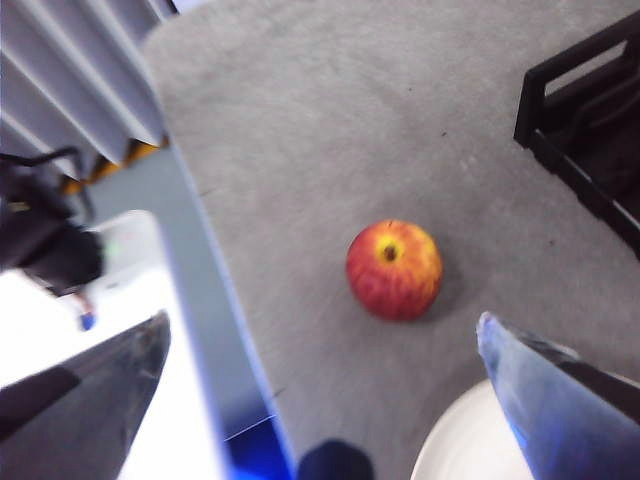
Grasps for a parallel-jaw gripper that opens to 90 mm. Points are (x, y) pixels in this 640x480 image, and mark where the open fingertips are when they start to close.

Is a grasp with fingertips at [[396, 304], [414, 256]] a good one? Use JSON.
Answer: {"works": false, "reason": "too_narrow"}

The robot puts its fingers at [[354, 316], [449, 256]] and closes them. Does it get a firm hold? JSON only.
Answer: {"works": true}

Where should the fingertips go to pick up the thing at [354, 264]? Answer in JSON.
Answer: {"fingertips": [[336, 286], [454, 263]]}

